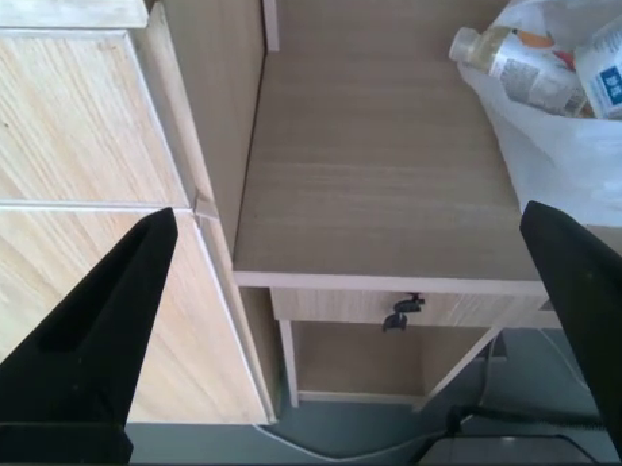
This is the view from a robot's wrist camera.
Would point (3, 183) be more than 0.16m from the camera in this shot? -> Yes
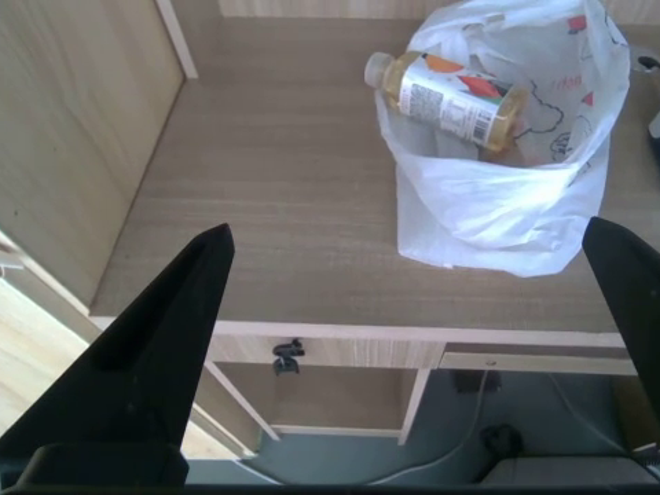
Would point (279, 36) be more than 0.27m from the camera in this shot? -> Yes
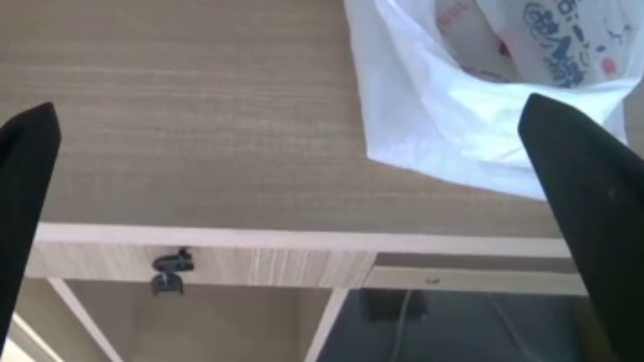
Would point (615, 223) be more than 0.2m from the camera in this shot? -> No
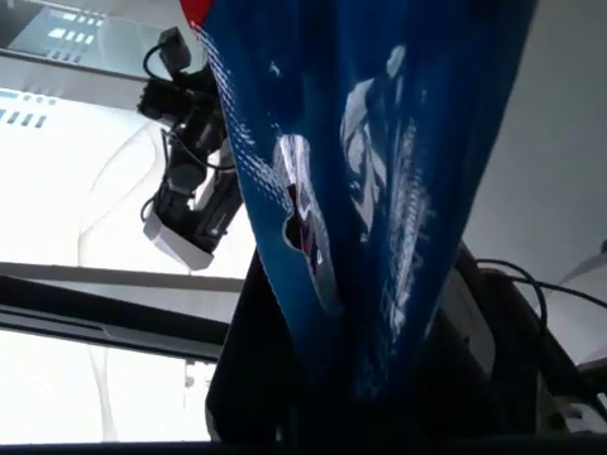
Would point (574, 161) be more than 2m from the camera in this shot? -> No
